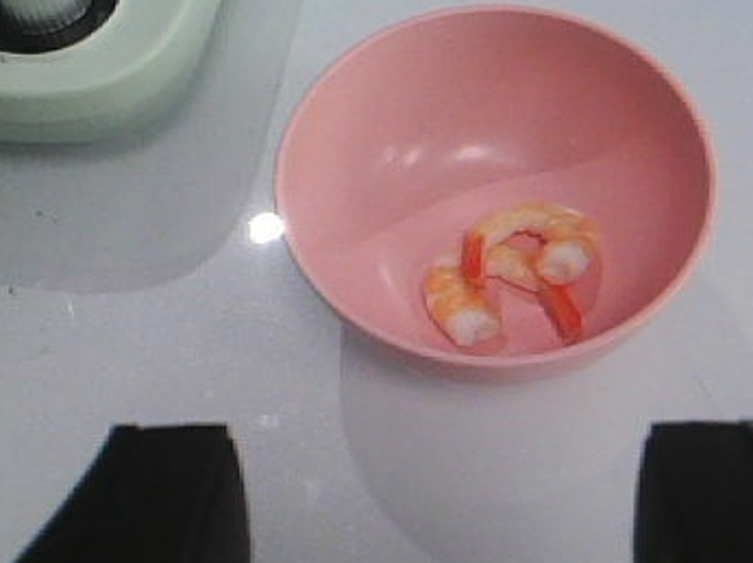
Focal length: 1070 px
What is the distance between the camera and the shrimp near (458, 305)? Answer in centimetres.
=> 35.1 centimetres
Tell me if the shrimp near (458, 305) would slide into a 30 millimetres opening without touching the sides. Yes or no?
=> yes
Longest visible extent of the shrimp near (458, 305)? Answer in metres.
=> 0.031 metres
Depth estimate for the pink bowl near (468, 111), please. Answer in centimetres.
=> 37.4 centimetres
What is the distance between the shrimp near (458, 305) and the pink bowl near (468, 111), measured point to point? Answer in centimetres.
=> 7.0 centimetres
